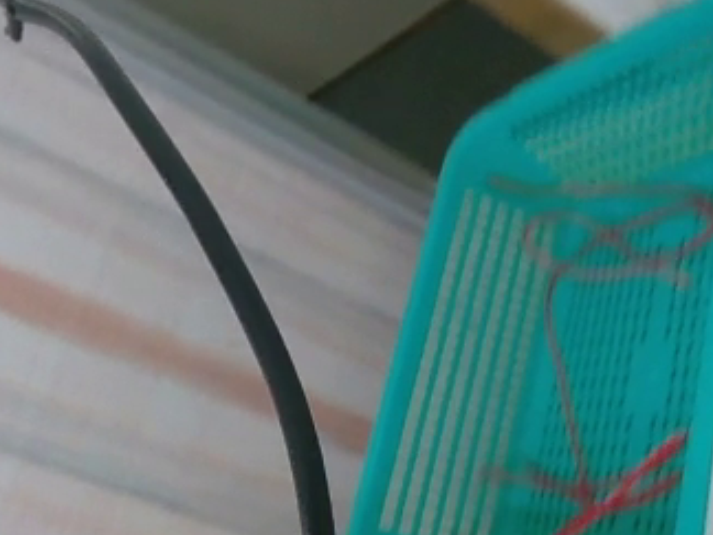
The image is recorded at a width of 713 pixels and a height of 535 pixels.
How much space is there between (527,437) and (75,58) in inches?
19.21

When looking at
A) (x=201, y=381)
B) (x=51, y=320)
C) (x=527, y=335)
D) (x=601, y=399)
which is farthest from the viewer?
(x=201, y=381)

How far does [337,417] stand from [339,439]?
21 millimetres

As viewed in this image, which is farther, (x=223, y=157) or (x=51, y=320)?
(x=223, y=157)

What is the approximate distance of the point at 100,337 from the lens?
72.1 centimetres

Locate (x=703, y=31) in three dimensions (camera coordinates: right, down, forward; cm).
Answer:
(19.0, -12.9, 49.0)

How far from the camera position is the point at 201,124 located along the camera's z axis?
0.80 meters

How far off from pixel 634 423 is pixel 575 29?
35.3 centimetres

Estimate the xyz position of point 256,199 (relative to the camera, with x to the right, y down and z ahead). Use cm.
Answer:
(-9.4, -6.3, 81.5)

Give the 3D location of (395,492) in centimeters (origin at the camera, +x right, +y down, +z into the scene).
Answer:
(2.5, 14.6, 55.7)

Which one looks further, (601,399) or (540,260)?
(540,260)

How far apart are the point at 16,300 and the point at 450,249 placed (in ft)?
1.15

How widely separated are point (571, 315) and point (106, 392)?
1.250 feet

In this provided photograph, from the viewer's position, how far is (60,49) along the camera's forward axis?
2.429 ft

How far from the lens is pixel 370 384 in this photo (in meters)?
0.85

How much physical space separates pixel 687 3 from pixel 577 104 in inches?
4.18

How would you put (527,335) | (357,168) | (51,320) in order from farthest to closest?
1. (357,168)
2. (51,320)
3. (527,335)

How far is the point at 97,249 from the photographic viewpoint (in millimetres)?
732

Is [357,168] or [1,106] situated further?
[357,168]

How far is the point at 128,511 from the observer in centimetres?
70.9

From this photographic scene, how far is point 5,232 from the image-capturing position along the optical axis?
69.5 cm

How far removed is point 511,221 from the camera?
0.65 meters

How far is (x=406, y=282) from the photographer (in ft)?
2.91
